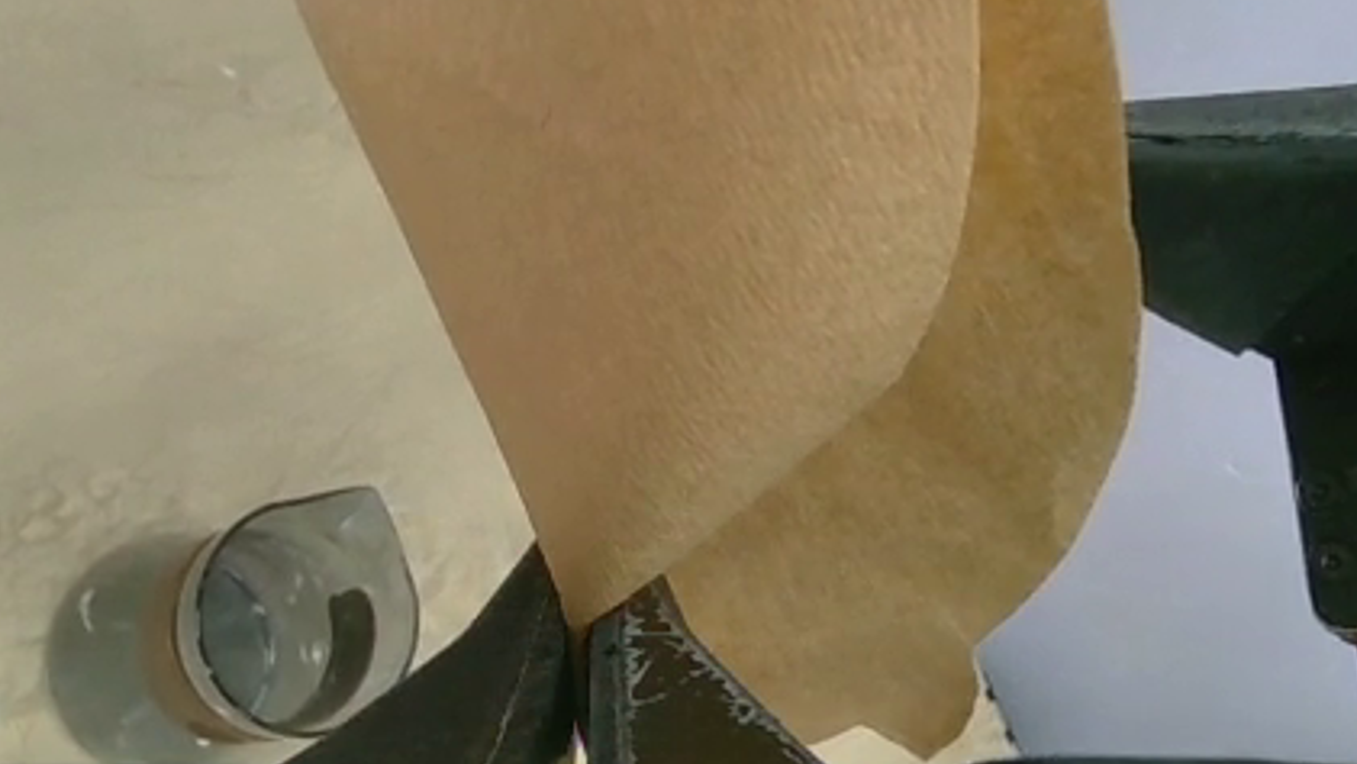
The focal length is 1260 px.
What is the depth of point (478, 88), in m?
0.11
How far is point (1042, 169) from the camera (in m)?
0.12
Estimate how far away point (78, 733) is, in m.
0.44
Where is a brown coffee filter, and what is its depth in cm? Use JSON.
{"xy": [720, 62], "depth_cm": 10.3}
